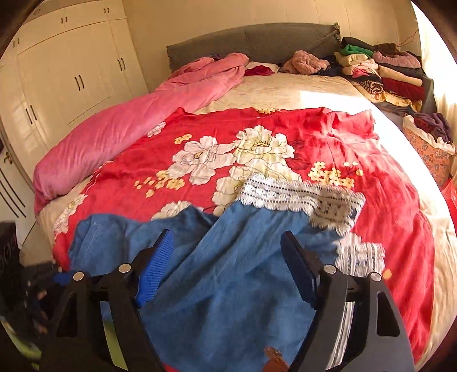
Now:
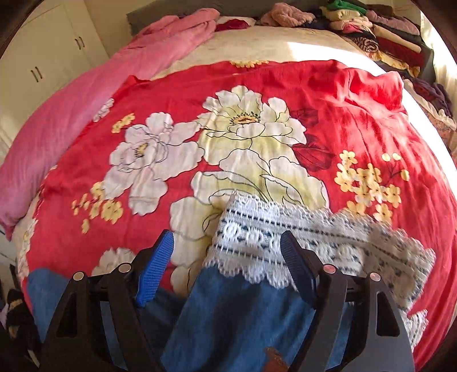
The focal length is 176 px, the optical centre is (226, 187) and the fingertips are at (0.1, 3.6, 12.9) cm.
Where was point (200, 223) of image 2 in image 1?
[232, 188]
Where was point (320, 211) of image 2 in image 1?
[294, 183]
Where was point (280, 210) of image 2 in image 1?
[273, 181]
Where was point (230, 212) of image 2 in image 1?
[249, 180]
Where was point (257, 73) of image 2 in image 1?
[271, 118]
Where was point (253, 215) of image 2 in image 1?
[260, 181]
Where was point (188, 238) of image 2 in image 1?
[226, 193]
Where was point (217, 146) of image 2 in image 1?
[244, 156]
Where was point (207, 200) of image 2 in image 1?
[237, 178]
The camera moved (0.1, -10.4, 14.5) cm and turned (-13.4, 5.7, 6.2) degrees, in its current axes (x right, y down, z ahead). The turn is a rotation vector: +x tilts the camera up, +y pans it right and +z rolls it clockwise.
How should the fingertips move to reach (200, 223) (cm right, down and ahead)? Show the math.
Match in image 1: (232, 188)
Lens distortion: small
With the camera's turn undone = (232, 188) rotated by (13.4, -5.7, -6.2) degrees = (212, 146)
Disparity in y = 146 - 223 = -77 px
Pixels from centre = 146 - 187 = -41 px
Depth = (focal length · move down - pixels from centre · move ahead) / disparity = (176 · (-10.4) - (-41) · 14.5) / (-77) = (-1830.4 - (-594.5)) / (-77) = -1235.9 / (-77) = 16.1 cm
Right of the camera ≈ -2.5 cm
Down from the camera ≈ 3.4 cm
From the fingertips = (right, down, depth) - fingertips = (-2.5, 3.4, 16.1) - (0.1, 3.6, 12.9) = (-2.6, -0.2, 3.2) cm
Would the fingertips close on that exact spot? no
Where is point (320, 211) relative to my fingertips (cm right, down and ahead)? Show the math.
Match in image 1: (294, 183)
Lens distortion: large, but it mostly cancels out here
With the camera's turn undone = (294, 183) rotated by (13.4, -5.7, -6.2) degrees = (274, 135)
Disparity in y = 135 - 211 = -76 px
Pixels from centre = 135 - 187 = -52 px
Depth = (focal length · move down - pixels from centre · move ahead) / disparity = (176 · (-10.4) - (-52) · 14.5) / (-76) = (-1830.4 - (-754)) / (-76) = -1076.4 / (-76) = 14.2 cm
Right of the camera ≈ 8.5 cm
Down from the camera ≈ 2.1 cm
From the fingertips = (right, down, depth) - fingertips = (8.5, 2.1, 14.2) - (0.1, 3.6, 12.9) = (8.4, -1.5, 1.3) cm
Would the fingertips close on that exact spot? no
